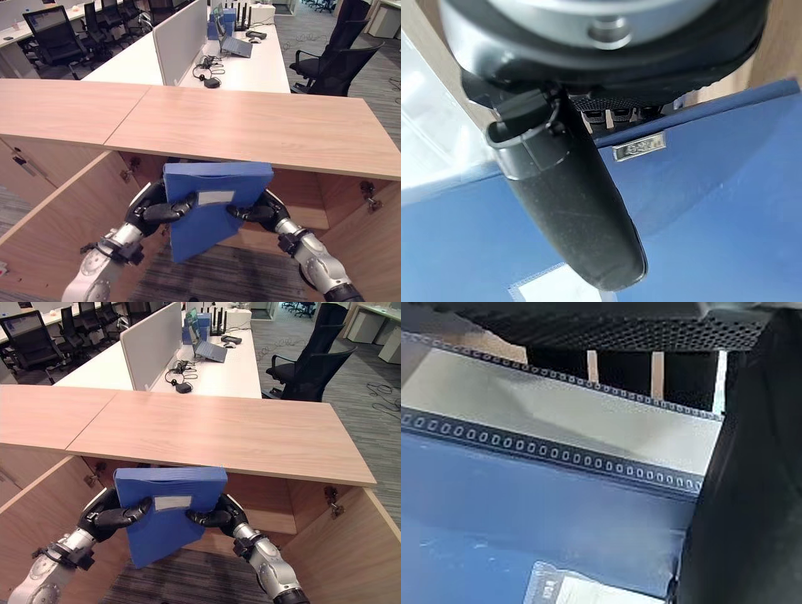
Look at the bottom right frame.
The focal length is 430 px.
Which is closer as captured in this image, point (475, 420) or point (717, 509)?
point (717, 509)

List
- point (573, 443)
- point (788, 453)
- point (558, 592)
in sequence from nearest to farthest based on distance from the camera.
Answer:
point (788, 453)
point (573, 443)
point (558, 592)

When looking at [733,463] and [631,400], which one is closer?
[733,463]

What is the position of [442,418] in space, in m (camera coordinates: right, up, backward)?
(-0.037, 0.009, -0.109)

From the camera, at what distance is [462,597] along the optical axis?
0.486ft

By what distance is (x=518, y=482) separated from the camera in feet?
0.351

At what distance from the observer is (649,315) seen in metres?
0.061

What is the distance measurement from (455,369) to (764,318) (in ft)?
0.273

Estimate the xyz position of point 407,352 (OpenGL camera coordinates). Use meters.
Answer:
(-0.052, 0.028, -0.125)

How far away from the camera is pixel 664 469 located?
0.101 m

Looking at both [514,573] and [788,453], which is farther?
[514,573]

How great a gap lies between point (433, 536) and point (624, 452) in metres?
0.062

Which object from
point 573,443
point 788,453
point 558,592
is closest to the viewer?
point 788,453

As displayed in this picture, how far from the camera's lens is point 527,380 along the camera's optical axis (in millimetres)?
119

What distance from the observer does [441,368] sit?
0.401ft

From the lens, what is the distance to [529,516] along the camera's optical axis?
0.373 feet

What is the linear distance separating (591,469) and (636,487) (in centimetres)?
1.1

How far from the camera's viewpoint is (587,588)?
0.431ft

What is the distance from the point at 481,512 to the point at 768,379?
3.35 inches

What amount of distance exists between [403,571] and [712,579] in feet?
0.363

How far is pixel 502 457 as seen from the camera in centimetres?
10.4

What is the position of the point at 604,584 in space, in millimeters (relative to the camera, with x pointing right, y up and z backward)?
(2, -38, -126)

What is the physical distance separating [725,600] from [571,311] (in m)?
0.050
